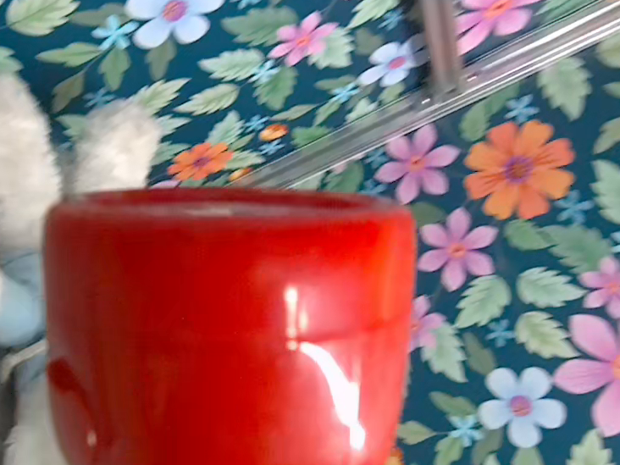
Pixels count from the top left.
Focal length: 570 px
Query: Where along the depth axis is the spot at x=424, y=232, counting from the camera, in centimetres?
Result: roughly 79.8 cm
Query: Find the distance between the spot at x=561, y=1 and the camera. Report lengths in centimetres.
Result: roughly 70.9 cm
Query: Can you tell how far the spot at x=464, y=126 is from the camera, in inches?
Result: roughly 31.7 in
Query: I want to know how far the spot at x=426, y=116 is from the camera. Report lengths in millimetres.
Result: roughly 801 mm
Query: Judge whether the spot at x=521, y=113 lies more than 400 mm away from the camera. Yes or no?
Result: yes
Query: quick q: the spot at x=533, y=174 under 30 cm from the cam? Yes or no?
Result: no
